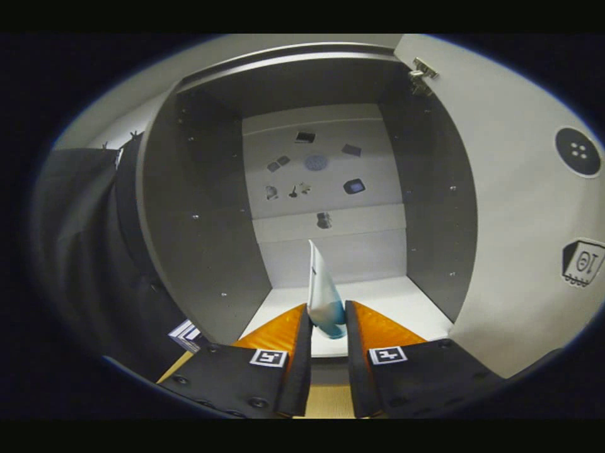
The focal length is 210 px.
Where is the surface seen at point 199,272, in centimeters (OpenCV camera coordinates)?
(-15.6, 7.5, 27.5)

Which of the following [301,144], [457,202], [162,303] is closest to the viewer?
[457,202]

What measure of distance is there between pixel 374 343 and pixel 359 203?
1.381ft

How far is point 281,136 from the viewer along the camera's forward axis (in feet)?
1.53

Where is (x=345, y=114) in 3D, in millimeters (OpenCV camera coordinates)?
(96, -317, 430)

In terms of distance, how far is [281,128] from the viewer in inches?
18.21

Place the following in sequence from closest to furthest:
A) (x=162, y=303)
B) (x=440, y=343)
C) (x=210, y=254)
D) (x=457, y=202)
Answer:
(x=440, y=343), (x=457, y=202), (x=210, y=254), (x=162, y=303)

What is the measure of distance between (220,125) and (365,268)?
520mm

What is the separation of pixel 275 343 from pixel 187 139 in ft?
1.14

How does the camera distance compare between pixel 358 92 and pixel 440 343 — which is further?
pixel 358 92

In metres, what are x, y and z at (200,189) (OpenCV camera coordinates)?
(-0.174, -0.073, 0.314)

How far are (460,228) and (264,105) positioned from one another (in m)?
0.49

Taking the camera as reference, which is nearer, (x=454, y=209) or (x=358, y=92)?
(x=454, y=209)

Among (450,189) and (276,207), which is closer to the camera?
(450,189)

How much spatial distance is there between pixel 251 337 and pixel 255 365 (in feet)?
0.11

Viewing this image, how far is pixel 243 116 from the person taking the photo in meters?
0.45

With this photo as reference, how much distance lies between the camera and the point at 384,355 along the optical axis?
0.212 feet

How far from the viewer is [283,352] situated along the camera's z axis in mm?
74

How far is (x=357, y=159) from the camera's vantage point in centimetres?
45.0

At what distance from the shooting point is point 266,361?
66mm

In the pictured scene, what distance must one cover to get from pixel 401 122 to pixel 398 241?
12.54 inches

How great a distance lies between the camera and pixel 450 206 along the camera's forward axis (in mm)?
235

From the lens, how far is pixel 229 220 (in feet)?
1.32
